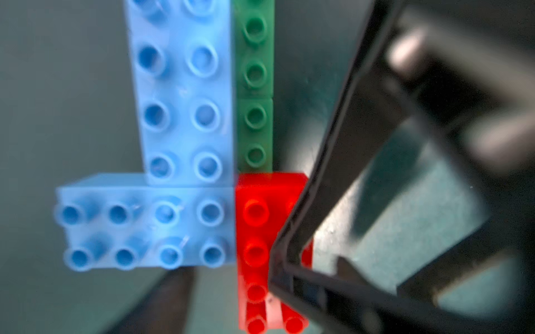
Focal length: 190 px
Give the two-axis move, ignoring depth, that centers the gripper on the green brick near <255, 110>. In inches, please. -> left 0.2 in and up 2.7 in
Give the two-axis move, ignoring depth, that centers the gripper on the blue brick near <131, 224>. In inches, please. -> left 2.1 in and up 1.3 in
how far forward along the tool axis is the green brick near <255, 110> relative to the finger tips
In inches, please. -> 1.0 in
How far off is the blue brick near <131, 224> from whoever took this picture? In inches, please. -> 3.0 in
